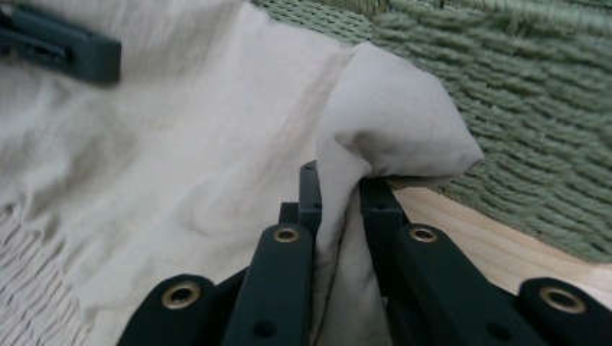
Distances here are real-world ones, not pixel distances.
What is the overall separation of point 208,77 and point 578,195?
0.595 ft

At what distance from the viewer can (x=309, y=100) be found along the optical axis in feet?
0.387

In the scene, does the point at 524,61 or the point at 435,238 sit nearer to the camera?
the point at 435,238

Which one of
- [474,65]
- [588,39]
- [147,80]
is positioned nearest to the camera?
[588,39]

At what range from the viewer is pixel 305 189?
0.086 meters

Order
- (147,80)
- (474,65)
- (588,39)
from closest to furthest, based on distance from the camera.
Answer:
(588,39) < (474,65) < (147,80)

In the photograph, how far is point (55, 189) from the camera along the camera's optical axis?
0.161 m

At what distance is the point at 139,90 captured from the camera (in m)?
0.156

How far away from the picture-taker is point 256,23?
0.464 feet

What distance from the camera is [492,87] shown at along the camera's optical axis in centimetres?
13.5

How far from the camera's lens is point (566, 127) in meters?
0.128

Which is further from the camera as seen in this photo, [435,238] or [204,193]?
[204,193]

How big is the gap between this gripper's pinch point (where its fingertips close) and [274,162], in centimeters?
2.3

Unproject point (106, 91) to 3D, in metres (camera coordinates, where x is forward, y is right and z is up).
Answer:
(0.156, -0.100, 0.041)

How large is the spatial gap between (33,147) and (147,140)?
0.189 ft

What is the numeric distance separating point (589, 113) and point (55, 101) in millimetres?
236

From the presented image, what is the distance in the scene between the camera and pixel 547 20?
0.354 ft

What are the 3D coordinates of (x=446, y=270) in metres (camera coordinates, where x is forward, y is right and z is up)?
(0.061, 0.028, -0.019)

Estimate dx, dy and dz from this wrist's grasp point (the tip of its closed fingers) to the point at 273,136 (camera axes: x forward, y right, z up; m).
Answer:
(0.008, -0.021, 0.021)

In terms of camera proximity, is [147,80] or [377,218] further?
[147,80]

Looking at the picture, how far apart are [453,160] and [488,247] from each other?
0.413 ft

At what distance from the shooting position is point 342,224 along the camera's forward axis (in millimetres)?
80

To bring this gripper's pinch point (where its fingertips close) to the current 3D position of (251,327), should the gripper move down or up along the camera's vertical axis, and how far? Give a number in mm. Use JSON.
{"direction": "down", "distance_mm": 18}

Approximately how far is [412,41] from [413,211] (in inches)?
4.01

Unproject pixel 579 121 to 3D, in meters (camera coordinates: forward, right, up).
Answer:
(0.124, 0.109, 0.020)

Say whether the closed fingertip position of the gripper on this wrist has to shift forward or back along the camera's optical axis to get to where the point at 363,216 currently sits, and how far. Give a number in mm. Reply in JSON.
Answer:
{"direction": "back", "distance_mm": 33}
